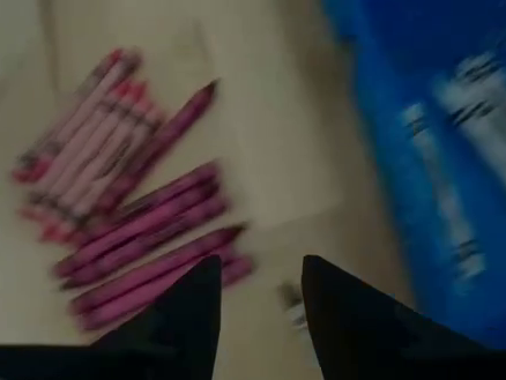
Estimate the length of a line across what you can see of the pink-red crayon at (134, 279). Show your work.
True size ≈ 9.1 cm
Endpoints: (72, 309), (245, 227)
Size in pixels = sqrt((245 - 72)^2 + (309 - 227)^2) = 191 px
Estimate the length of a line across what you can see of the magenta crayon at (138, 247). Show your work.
True size ≈ 8.8 cm
Endpoints: (65, 287), (225, 201)
Size in pixels = sqrt((225 - 65)^2 + (287 - 201)^2) = 182 px
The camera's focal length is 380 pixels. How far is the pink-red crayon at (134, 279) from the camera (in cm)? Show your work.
Distance from the camera = focal length * true size / size in pixels = 380 * 9.1 / 191 = 18.1 cm
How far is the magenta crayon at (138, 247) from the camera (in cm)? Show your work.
Distance from the camera = focal length * true size / size in pixels = 380 * 8.8 / 182 = 18.4 cm
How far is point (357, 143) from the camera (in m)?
0.186
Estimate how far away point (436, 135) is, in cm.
18.0
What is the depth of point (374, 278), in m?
0.170
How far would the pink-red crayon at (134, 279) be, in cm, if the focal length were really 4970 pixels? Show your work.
Distance from the camera = focal length * true size / size in pixels = 4970 * 9.1 / 191 = 236.8 cm
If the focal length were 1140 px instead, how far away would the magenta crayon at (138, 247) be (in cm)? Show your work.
Distance from the camera = focal length * true size / size in pixels = 1140 * 8.8 / 182 = 55.1 cm
